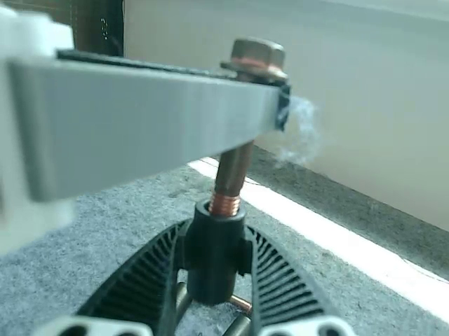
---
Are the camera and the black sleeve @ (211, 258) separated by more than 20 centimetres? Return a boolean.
False
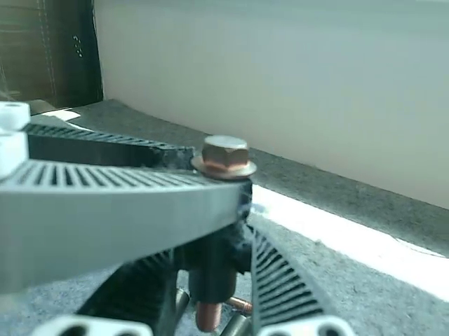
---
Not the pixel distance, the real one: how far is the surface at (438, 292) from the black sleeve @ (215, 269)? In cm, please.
27.6
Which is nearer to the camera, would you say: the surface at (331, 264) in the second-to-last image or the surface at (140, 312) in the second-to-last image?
surface at (140, 312) in the second-to-last image
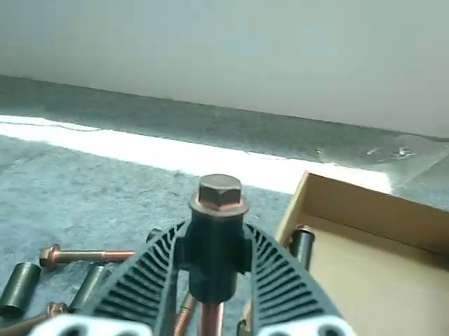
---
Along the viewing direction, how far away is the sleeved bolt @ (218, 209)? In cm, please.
10.7
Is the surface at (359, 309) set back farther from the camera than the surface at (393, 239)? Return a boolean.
False
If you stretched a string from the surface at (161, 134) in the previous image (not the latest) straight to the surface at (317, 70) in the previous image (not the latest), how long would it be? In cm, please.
29.9
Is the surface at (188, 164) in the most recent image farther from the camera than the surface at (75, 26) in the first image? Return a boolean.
False
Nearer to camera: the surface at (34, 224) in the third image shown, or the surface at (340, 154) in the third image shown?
surface at (34, 224) in the third image shown
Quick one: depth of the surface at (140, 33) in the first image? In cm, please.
68.2
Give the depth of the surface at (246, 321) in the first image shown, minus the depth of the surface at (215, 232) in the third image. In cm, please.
13.3
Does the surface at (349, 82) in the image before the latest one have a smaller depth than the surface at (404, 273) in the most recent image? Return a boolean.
False
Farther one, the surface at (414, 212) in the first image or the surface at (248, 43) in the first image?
surface at (414, 212) in the first image
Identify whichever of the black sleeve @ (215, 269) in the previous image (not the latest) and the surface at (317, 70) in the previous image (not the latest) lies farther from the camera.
surface at (317, 70) in the previous image (not the latest)
